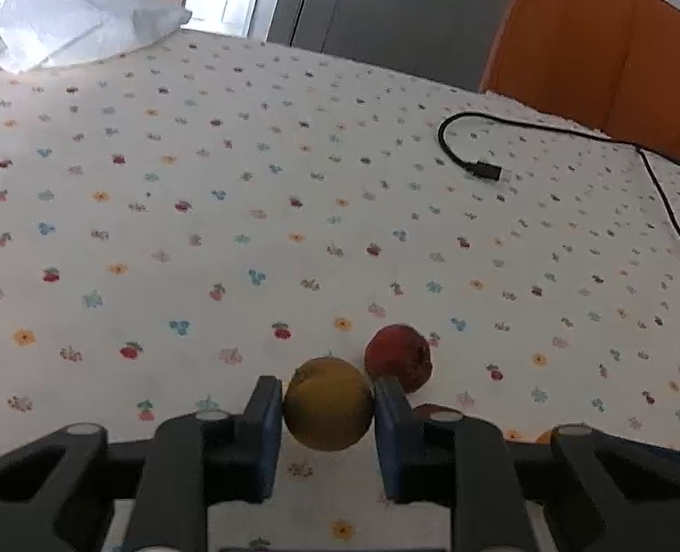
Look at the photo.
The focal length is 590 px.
Where along the depth axis is the point at (597, 268), counting from the camera? I need it in millimetres.
327 mm
What distance separates the point at (337, 100) from the point at (616, 365)? I need it in millimetres.
252 mm
From where the camera is, is the point at (364, 32) the more distant one compared to the point at (353, 138)? Reply YES or NO.
YES
Of the point at (616, 365) and the point at (299, 166), which one is farther from the camera?
the point at (299, 166)
In this picture, how far from the camera is the point at (399, 336)? I need it in millimetres.
203 mm
does the point at (337, 100) sit further than 200 mm away from the lens
Reply YES or NO.
YES
What's the as-the-crow-flies distance from the point at (299, 166) to the point at (597, 268)? I need it in millimetres.
184 mm
